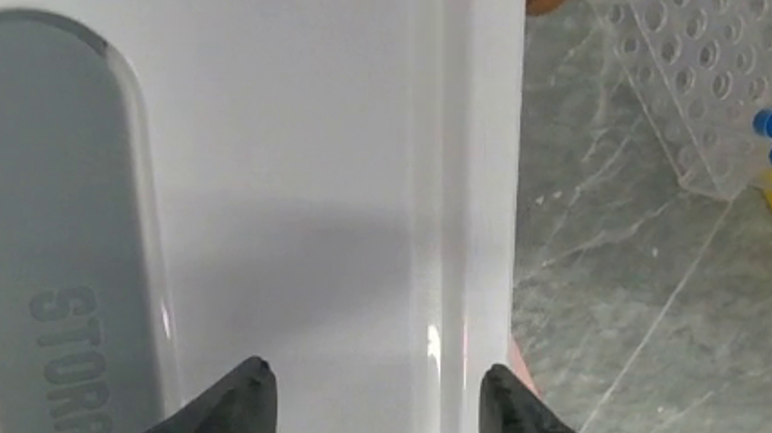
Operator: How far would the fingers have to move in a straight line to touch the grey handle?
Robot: It's 6.5 cm.
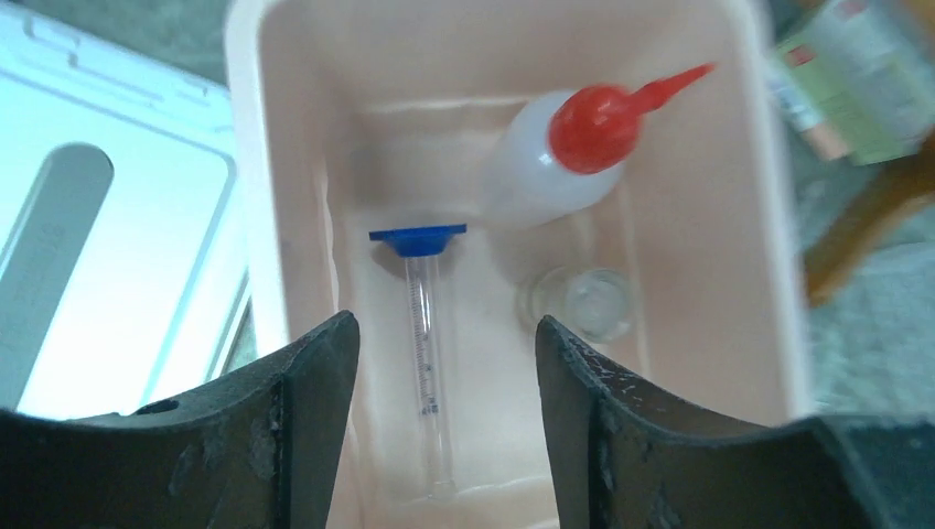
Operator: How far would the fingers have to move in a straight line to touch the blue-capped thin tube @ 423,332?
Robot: It's 16.5 cm.
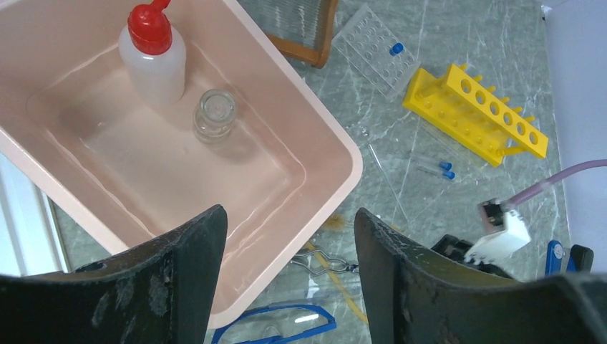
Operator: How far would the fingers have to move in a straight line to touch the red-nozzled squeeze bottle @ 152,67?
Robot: It's 22.1 cm.
